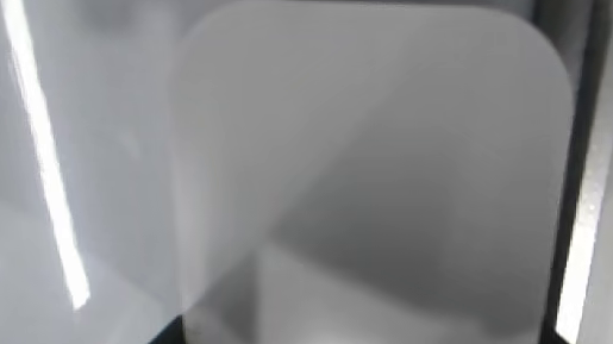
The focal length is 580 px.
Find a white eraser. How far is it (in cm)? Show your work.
Position in the image: (369, 176)
Edge pixels: (188, 267), (549, 267)
Apparent size = 549 − 188 = 361 px
Physical size ≈ 6.1 cm
Depth = focal length × physical size ÷ apparent size = 580 × 6.1 ÷ 361 = 9.8 cm
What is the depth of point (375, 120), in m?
0.09
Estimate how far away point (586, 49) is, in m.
0.11
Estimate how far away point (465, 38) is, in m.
0.09
